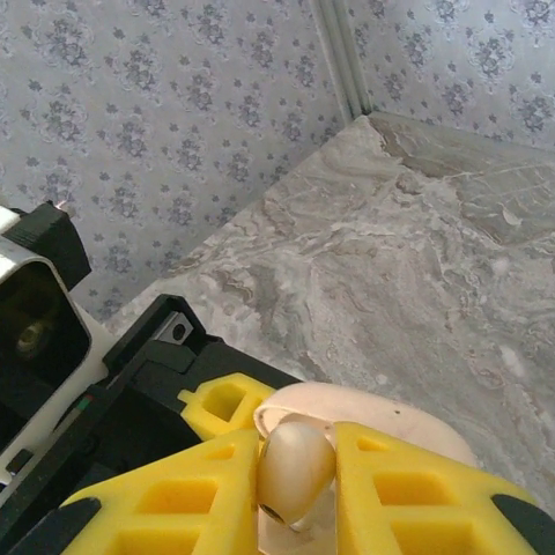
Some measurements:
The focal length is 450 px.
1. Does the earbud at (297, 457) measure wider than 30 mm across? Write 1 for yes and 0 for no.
0
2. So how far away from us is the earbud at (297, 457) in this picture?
8.3 cm
